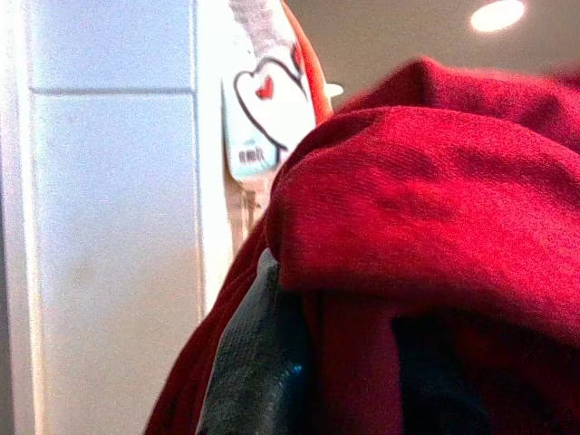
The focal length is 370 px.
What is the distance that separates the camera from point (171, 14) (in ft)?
0.94

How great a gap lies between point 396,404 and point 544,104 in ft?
0.19

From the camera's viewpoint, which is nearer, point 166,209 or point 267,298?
point 267,298

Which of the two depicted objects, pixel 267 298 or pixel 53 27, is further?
pixel 53 27

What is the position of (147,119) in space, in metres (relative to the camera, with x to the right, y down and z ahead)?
(-0.116, -0.081, 0.287)

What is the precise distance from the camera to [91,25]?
0.930ft

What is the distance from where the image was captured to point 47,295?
28.2 cm

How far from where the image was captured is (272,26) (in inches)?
13.04

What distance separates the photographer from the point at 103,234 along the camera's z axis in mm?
285

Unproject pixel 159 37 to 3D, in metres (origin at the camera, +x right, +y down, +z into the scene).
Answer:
(-0.107, -0.146, 0.286)

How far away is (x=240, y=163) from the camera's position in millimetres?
330

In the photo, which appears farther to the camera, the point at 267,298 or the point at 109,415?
the point at 109,415

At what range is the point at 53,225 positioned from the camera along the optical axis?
0.28 metres

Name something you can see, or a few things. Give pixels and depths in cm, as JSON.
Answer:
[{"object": "white door panel", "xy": [110, 227], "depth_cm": 28.5}]

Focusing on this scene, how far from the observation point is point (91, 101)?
11.19 inches

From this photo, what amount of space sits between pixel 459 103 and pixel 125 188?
272mm

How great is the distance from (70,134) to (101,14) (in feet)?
0.32

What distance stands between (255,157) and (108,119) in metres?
0.12
